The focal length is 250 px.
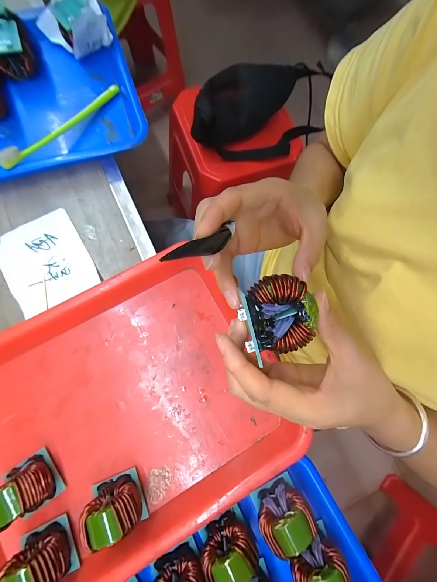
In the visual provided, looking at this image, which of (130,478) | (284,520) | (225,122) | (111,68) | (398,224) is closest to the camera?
(398,224)

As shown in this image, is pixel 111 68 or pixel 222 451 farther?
pixel 111 68

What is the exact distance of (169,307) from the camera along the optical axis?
300 mm

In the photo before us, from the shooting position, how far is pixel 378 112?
0.781 ft

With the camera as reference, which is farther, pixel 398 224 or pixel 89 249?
pixel 89 249

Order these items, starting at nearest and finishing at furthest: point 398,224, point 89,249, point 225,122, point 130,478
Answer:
point 398,224, point 130,478, point 89,249, point 225,122

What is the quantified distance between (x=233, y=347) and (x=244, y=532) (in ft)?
0.704

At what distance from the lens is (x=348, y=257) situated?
0.783 feet

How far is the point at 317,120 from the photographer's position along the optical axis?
64.9 cm

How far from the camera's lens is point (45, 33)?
38.2 centimetres

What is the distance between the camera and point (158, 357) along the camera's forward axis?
0.948 ft

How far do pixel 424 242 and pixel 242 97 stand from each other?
0.563 metres

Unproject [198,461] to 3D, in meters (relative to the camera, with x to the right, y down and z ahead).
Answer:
(-0.021, 0.182, 0.269)

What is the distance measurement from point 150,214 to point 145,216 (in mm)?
34

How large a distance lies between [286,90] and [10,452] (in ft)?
2.620

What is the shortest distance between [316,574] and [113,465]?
208 mm

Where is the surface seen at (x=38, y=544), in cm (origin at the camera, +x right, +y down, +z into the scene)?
(-16.5, 23.2, 23.2)

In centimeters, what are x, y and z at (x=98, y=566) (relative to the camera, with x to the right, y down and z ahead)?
(-10.8, 24.9, 22.9)

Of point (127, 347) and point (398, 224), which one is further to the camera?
point (127, 347)

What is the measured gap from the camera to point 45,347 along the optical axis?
0.282m

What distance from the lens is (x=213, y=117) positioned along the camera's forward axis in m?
0.541

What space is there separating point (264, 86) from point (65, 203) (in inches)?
20.47

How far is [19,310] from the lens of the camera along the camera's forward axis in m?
0.296
